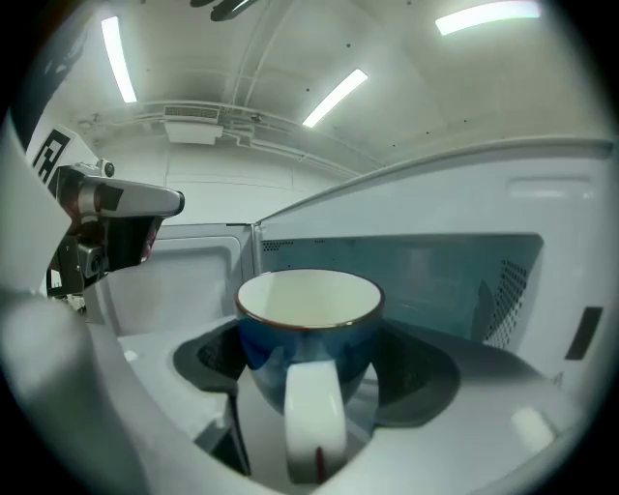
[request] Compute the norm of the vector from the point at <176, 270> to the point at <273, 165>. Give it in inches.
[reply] 139.5 in
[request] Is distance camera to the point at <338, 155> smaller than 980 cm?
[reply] yes
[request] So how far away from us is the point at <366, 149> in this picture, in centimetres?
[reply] 406.5 cm
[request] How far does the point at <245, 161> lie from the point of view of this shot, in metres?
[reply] 2.758 m
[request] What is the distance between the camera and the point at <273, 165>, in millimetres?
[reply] 3095 mm
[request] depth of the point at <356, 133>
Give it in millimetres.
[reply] 3333 mm
